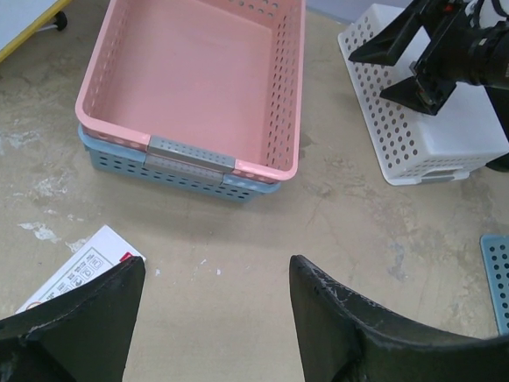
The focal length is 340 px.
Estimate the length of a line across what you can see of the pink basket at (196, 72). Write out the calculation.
Actual size ≈ 22.1 cm
Edges: (84, 78), (301, 88)
Size in pixels = √((301 − 84)² + (88 − 78)²) = 217 px
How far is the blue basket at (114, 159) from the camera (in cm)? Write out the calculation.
Actual size ≈ 18.2 cm
Edges: (85, 146), (256, 196)
Size in pixels = √((256 − 85)² + (196 − 146)²) = 178 px
Distance = focal length × actual size ÷ size in pixels = 340 × 18.2 ÷ 178 = 34.8 cm
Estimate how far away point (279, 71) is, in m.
0.442
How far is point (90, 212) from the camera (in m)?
0.375
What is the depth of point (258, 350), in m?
0.391
